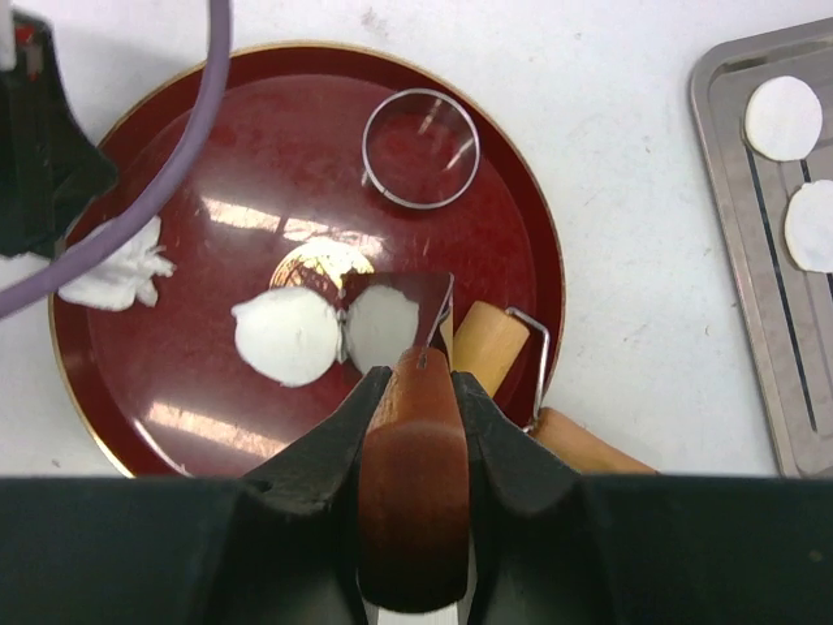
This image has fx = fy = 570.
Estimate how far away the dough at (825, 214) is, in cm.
43.4
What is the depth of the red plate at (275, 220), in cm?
33.3
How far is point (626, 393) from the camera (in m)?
0.403
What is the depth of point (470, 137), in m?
0.350
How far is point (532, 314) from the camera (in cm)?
37.8
